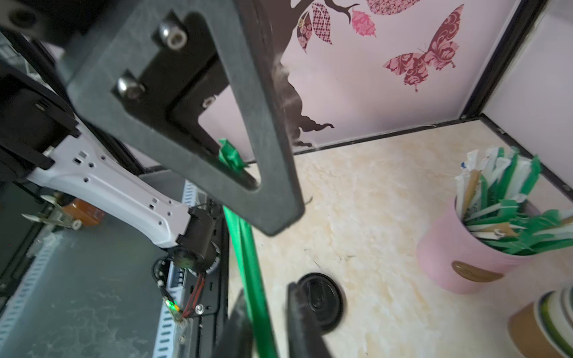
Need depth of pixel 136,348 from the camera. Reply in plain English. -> The camera sees pixel 136,348 at a depth of 40.5 cm.
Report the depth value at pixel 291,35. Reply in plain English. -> By my estimate, pixel 291,35 is 48.6 cm from the camera.
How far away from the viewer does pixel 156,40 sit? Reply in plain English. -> In this image, the depth of pixel 156,40 is roughly 6.2 cm.
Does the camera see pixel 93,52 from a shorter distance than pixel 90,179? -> Yes
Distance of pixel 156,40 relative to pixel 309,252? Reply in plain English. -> The distance from pixel 309,252 to pixel 156,40 is 46.6 cm.
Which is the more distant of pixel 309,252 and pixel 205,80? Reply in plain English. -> As for pixel 309,252 and pixel 205,80, the farther away is pixel 309,252.
